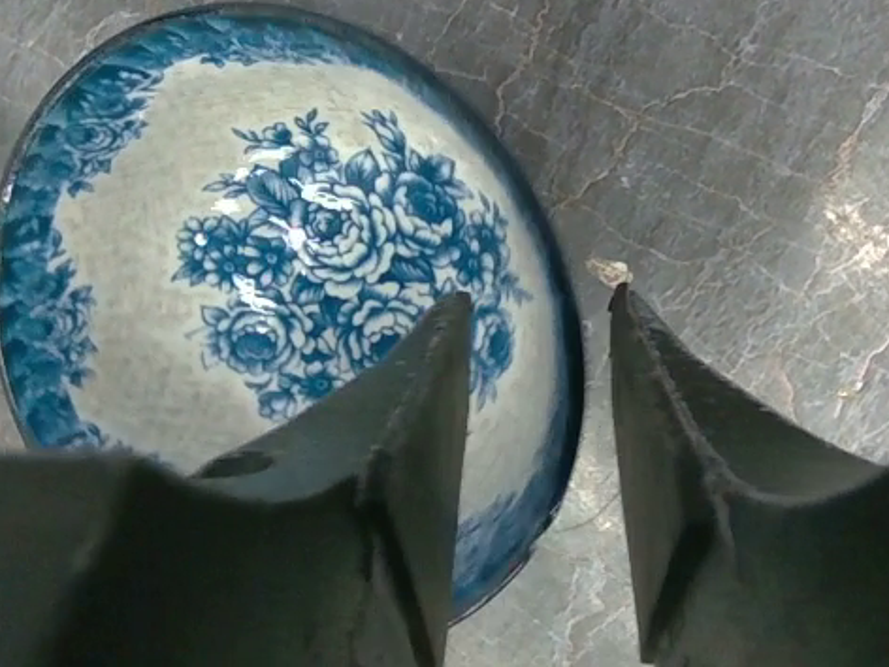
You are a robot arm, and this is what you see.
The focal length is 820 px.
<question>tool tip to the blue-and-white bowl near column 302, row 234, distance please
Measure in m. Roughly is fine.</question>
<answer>0.05 meters</answer>
